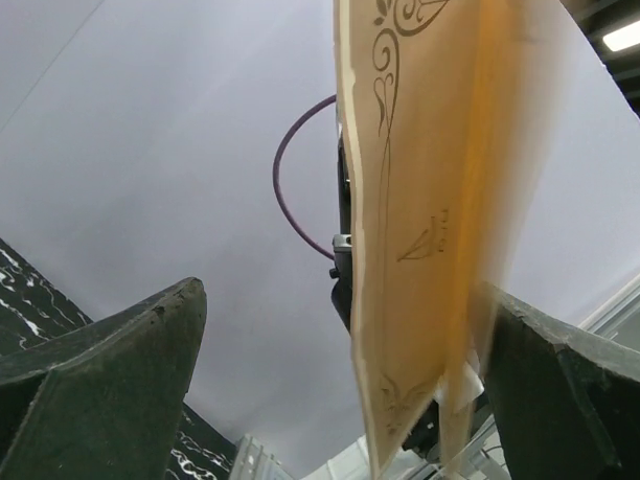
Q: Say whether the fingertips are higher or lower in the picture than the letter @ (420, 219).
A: lower
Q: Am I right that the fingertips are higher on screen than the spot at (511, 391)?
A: yes
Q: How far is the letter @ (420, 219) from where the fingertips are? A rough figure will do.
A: 4 cm
